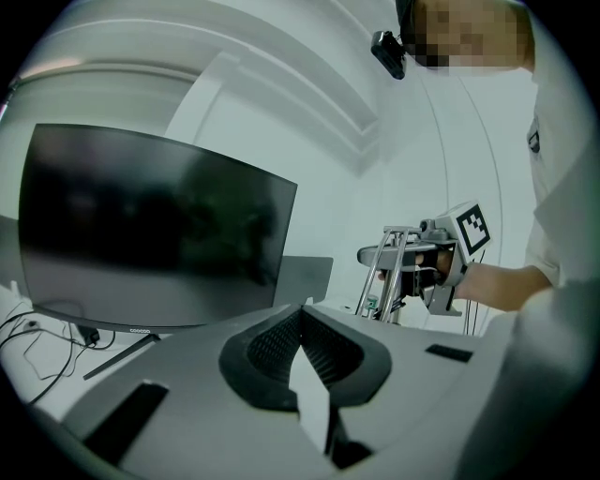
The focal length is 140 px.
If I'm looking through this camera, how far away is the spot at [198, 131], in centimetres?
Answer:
31.2 cm
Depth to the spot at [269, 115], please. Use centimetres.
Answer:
44.9 cm
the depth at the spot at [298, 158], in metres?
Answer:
0.565 m
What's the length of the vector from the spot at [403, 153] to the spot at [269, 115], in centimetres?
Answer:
80.0 cm
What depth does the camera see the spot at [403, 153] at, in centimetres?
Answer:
68.8 cm
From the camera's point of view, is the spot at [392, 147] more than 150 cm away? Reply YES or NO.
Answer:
NO
